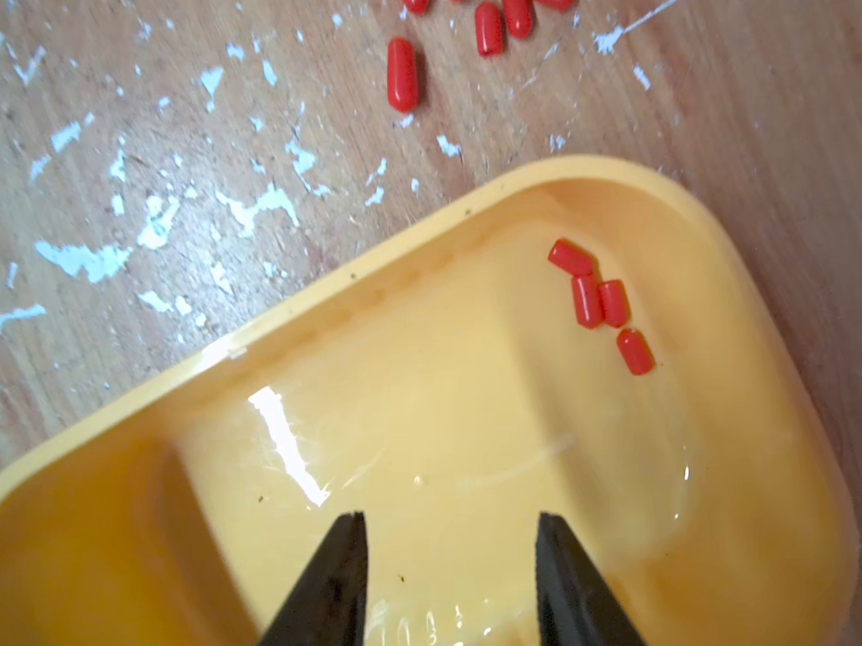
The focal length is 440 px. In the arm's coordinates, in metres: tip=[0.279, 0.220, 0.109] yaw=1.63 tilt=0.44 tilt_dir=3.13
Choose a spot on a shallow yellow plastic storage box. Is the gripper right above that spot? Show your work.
Shallow yellow plastic storage box: at (420, 395)
Spot straight below the gripper: (459, 414)
Error right in the picture ≈ -0.017 m
Error up in the picture ≈ 0.008 m
Picture right, in the arm's axes = (cos(yaw), sin(yaw)) = (cos(1.63), sin(1.63)) = (-0.059, 0.998)
Picture up, in the arm's axes = (-sin(yaw), cos(yaw)) = (-0.998, -0.059)
Move = error right * picture right + error up * picture up = -0.017 * (-0.059, 0.998) + 0.008 * (-0.998, -0.059) = (-0.007, -0.017) m
Target = tip + move = (0.279, 0.220) + (-0.007, -0.017) = (0.272, 0.203) m
Distance to move = sqrt((-0.007)^2 + (-0.017)^2) = 0.018 m
Lined up (within 0.02 m)? 0.018 < 0.02, so yes
